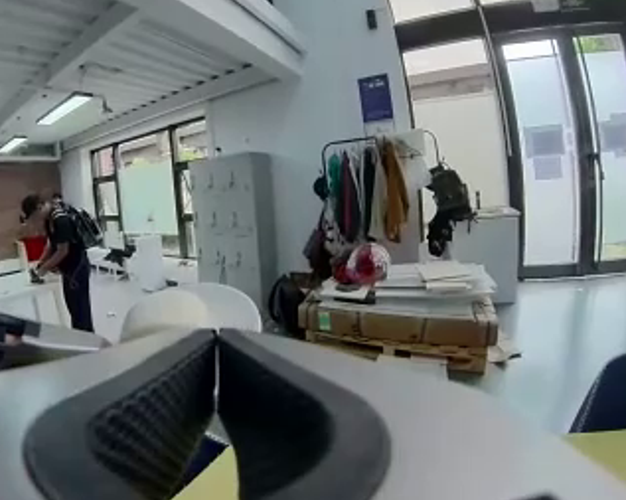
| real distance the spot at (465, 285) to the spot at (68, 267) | 3.21 metres |
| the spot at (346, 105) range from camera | 2.92 metres |
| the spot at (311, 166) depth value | 3.22 metres |
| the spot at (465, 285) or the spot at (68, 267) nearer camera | The spot at (465, 285) |
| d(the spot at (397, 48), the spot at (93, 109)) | 4.15 metres |
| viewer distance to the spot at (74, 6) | 1.19 metres |
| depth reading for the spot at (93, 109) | 3.23 metres |
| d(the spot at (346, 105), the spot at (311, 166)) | 0.75 metres |
